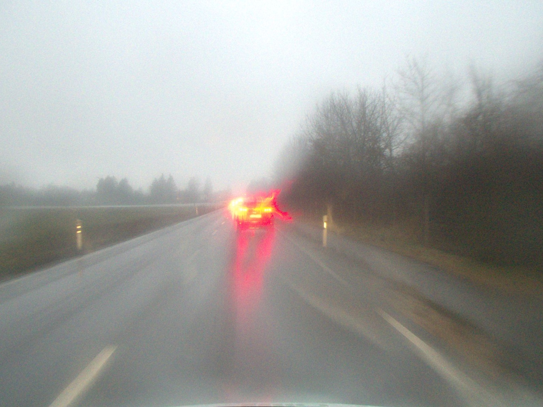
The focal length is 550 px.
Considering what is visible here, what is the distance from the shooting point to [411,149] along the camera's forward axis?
24935 millimetres

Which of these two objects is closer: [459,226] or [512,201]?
[512,201]

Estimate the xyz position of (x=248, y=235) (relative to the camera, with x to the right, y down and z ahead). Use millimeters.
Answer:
(-1039, 1360, 24441)

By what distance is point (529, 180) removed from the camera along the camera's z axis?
1484cm

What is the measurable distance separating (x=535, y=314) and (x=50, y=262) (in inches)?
491

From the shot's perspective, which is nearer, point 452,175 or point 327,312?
point 327,312

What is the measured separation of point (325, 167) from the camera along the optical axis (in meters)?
52.1

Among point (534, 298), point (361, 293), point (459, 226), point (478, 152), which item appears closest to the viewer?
point (361, 293)

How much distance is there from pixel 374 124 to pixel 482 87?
15.9 metres

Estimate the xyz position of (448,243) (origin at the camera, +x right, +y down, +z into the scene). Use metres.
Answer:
(6.64, 1.43, 20.72)

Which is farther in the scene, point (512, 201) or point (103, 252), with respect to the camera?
point (103, 252)

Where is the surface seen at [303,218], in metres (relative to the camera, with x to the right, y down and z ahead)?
(1.14, 0.53, 19.49)

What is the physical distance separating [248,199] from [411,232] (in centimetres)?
823

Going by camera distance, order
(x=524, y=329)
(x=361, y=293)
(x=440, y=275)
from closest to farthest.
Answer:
(x=524, y=329) < (x=361, y=293) < (x=440, y=275)

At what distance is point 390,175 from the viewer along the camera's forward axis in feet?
126

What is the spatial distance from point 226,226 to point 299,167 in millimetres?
29539

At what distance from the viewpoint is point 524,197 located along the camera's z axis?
598 inches

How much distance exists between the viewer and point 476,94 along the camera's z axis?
927 inches

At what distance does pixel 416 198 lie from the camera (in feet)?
85.3

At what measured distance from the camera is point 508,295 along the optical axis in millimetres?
10292

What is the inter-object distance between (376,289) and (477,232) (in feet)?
32.0

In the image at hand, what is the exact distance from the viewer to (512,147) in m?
16.3

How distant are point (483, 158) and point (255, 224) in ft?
32.1
